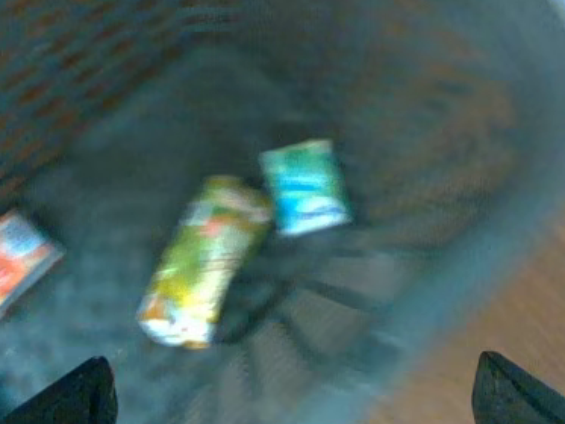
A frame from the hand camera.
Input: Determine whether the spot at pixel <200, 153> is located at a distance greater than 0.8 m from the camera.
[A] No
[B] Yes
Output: A
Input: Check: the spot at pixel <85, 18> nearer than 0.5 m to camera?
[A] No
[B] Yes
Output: B
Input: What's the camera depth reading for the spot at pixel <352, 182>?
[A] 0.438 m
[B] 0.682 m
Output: A
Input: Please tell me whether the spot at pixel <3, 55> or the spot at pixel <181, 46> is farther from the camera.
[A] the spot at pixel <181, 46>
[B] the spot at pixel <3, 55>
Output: A
